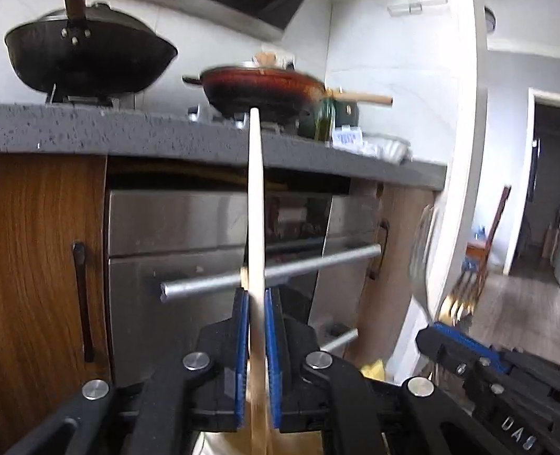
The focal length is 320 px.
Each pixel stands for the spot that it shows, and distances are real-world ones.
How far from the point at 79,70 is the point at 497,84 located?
3856 mm

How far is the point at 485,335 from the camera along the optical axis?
157.4 centimetres

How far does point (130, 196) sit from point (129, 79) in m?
0.315

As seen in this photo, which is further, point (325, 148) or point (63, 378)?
point (325, 148)

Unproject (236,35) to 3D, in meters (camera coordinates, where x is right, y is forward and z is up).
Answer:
(-0.140, 0.966, 0.663)

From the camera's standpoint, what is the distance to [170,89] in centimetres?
86.7

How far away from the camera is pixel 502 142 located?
2817 millimetres

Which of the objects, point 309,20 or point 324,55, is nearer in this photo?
point 309,20

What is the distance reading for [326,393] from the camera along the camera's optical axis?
71 mm

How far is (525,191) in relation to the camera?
2720mm

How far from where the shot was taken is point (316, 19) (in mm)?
1204

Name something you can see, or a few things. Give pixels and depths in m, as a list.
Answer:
- wooden chopstick (256,202): 0.163 m
- black wok (90,55): 0.390 m
- red-brown pan (264,87): 0.669 m

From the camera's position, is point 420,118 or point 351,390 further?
point 420,118

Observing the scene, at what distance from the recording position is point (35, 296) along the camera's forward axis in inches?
10.39

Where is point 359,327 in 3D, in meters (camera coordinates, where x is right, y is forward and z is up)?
(0.220, 0.838, -0.274)

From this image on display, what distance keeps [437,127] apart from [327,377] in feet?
3.772

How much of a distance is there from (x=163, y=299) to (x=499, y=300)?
2721mm

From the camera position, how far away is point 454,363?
0.490 ft
